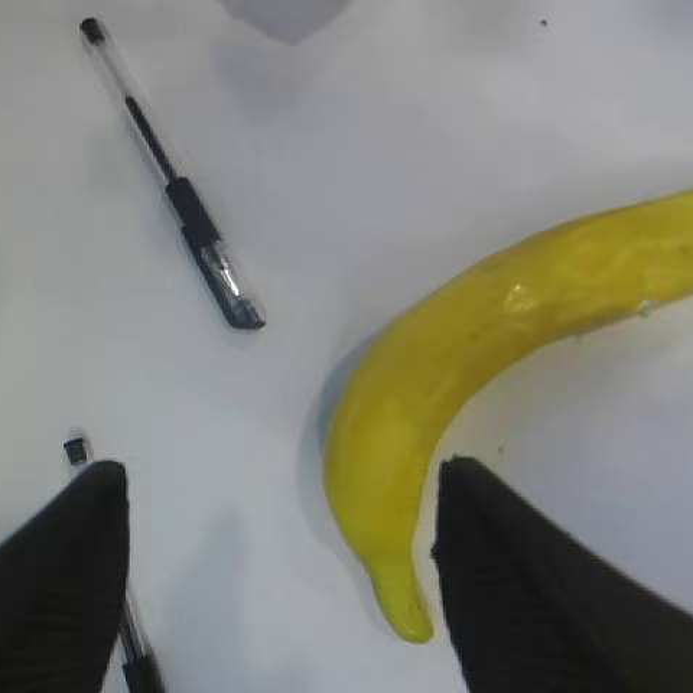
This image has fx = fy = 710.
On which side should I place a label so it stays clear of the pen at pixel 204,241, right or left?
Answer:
right
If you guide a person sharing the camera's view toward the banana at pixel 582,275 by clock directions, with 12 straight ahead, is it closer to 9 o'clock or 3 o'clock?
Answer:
3 o'clock
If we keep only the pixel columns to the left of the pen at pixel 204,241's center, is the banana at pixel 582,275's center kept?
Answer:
no
